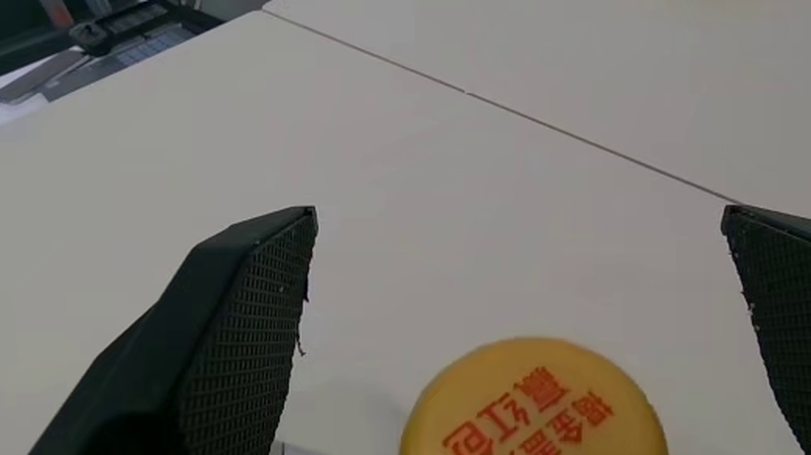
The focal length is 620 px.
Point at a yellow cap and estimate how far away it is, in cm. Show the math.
Position in the image: (532, 440)
Opposite edges: (403, 439), (664, 439)
Span in the image = 664 - 403 = 261 px
Actual span ~ 3.4 cm
Distance = focal length * actual span / span in the image = 620 * 3.4 / 261 = 8.1 cm
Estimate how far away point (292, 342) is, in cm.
9.2
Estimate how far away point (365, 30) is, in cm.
52.9
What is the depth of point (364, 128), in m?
0.41
